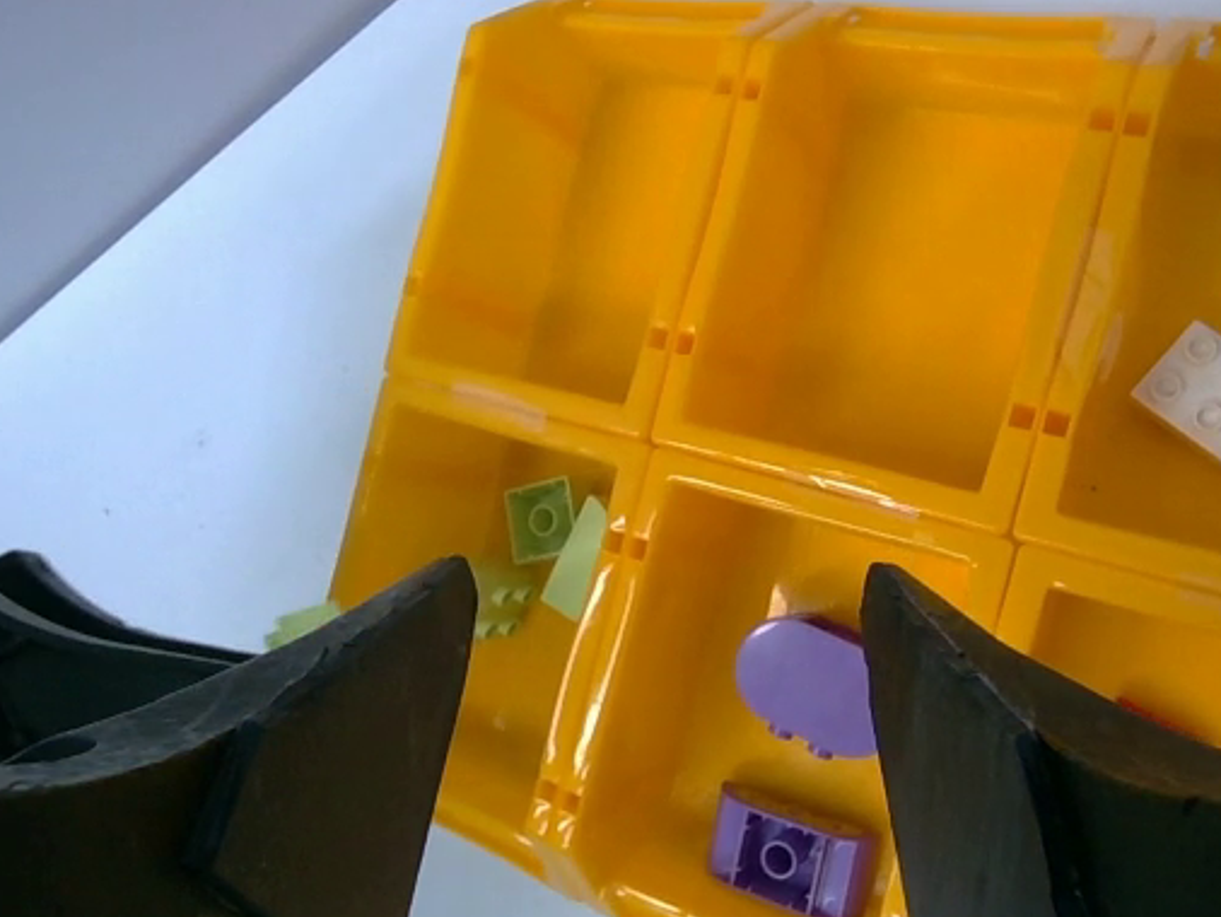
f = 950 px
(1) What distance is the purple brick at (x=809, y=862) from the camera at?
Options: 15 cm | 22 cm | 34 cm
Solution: 34 cm
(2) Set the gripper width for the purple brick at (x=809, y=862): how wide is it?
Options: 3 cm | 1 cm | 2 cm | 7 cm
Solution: 3 cm
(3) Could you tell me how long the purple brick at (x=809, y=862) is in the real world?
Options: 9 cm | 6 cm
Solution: 6 cm
